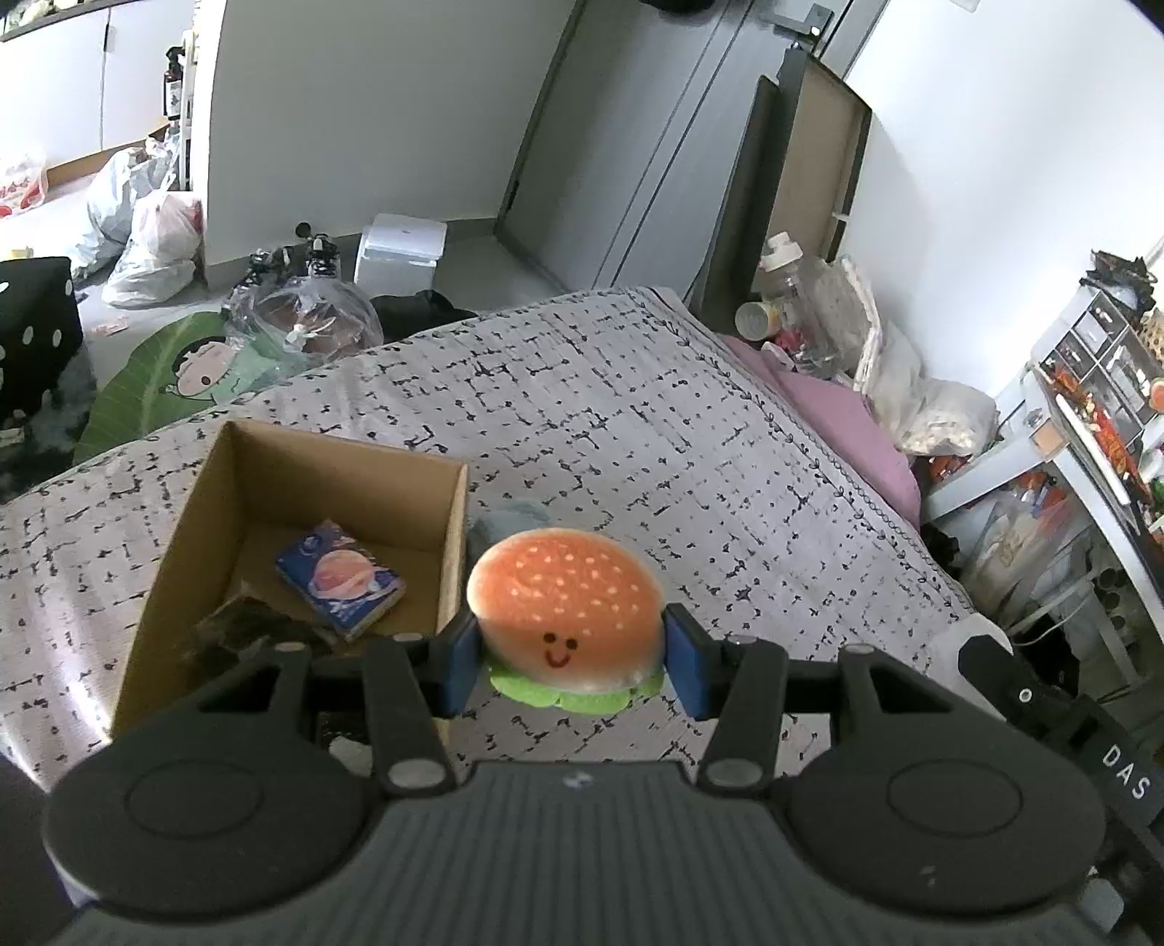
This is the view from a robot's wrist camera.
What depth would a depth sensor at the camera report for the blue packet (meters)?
around 0.295 m

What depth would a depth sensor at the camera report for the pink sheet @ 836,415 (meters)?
around 0.649 m

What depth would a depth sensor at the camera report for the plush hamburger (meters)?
around 0.117 m

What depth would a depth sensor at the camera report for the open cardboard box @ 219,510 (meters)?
around 0.269 m

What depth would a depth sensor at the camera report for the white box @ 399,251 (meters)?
around 1.139 m

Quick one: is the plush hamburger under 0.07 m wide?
yes

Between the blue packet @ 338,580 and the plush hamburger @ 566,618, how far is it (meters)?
around 0.227 m

